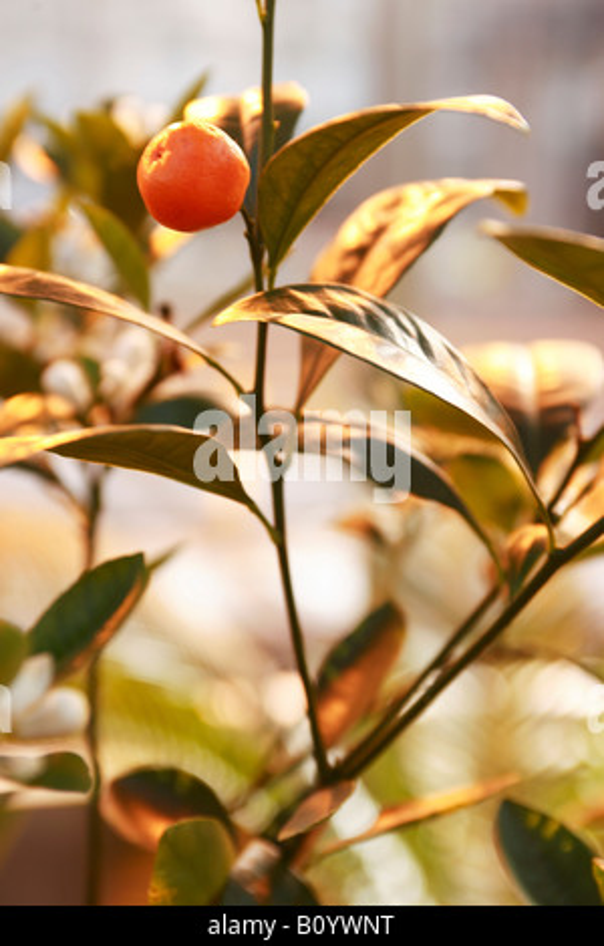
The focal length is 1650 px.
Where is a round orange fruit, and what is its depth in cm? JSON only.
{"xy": [192, 176], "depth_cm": 36.7}
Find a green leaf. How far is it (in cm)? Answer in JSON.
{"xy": [385, 349], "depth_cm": 37.6}
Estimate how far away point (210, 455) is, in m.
0.406
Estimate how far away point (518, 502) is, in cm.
55.5
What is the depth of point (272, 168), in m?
0.394
